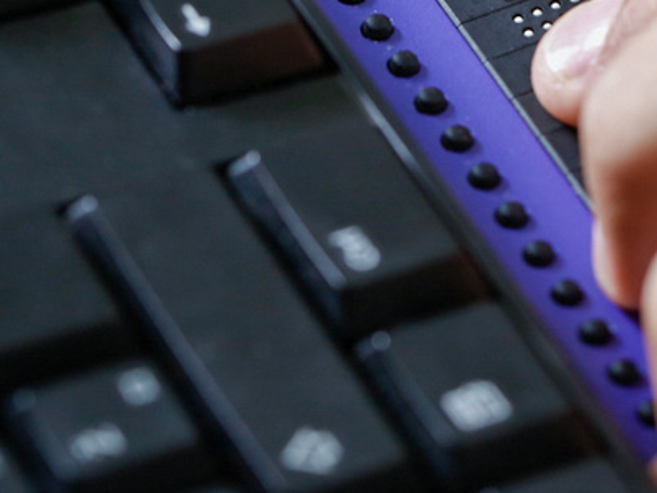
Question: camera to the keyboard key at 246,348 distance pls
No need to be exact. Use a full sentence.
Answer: In camera coordinates, the keyboard key at 246,348 has a depth of 25 cm.

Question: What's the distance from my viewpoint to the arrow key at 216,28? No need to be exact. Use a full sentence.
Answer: The arrow key at 216,28 appears at a camera distance of 27 cm.

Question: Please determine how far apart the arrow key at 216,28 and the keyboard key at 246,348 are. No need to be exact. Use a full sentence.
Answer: The straight-line distance between the arrow key at 216,28 and the keyboard key at 246,348 is 4 cm.

